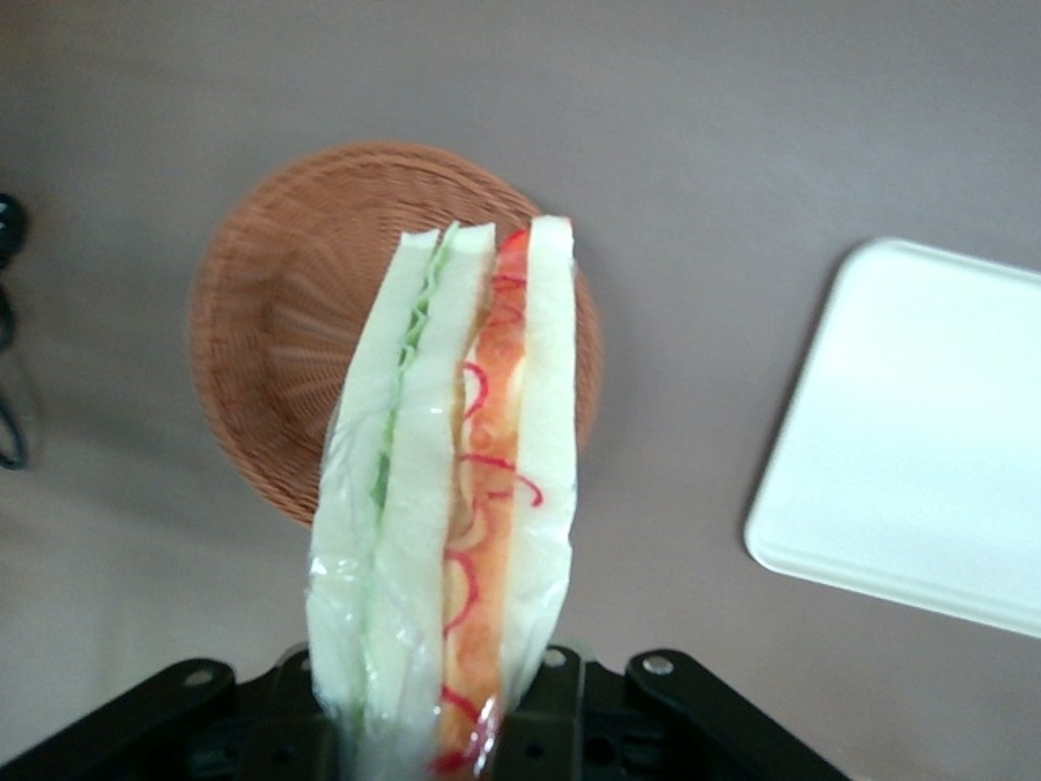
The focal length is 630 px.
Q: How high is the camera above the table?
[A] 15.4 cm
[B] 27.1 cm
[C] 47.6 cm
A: C
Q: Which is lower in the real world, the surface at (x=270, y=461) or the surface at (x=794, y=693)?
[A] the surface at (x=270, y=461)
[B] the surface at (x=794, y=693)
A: B
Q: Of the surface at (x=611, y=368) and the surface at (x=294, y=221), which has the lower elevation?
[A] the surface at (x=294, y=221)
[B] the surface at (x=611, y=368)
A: B
